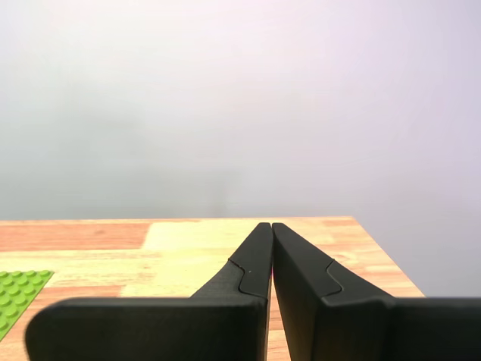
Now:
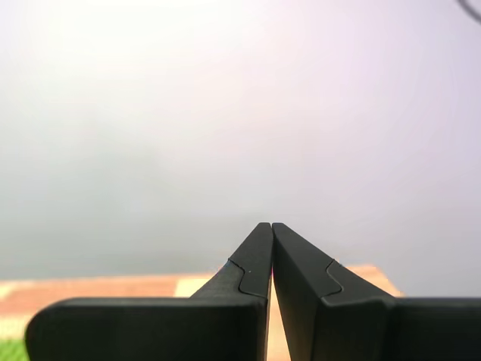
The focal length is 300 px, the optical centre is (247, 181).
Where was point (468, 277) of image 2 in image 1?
[433, 239]
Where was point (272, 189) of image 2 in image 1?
[252, 144]
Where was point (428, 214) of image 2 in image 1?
[404, 178]
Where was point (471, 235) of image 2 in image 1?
[441, 200]
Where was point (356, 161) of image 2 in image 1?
[339, 121]
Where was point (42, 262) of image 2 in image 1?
[6, 211]
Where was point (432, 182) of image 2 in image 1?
[411, 146]
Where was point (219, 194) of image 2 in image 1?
[197, 147]
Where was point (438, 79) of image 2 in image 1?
[428, 39]
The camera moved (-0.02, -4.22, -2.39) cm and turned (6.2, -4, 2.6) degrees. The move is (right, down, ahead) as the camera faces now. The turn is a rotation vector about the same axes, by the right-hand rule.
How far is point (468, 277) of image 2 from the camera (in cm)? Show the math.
In image 1: (433, 239)
Lens distortion: small
Without the rotation = (433, 239) rotated by (-6.2, 4, -2.6) degrees = (472, 268)
Disparity in y = 268 − 277 = -9 px, too small to triangulate
Estimated depth ≈ 112.2 cm
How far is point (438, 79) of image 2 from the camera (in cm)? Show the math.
In image 1: (428, 39)
Lens distortion: small
Without the rotation = (428, 39) rotated by (-6.2, 4, -2.6) degrees = (443, 63)
Disparity in y = 63 − 79 = -16 px
Pixels from centre = 63 − 181 = -118 px
Depth = (focal length × move down − pixels from centre × move ahead) ÷ disparity = (300 × (-4.22) − (-118) × (-2.39)) ÷ (-16) = (-1266 − 282.02) ÷ (-16) = -1548.02 ÷ (-16) = 96.8 cm
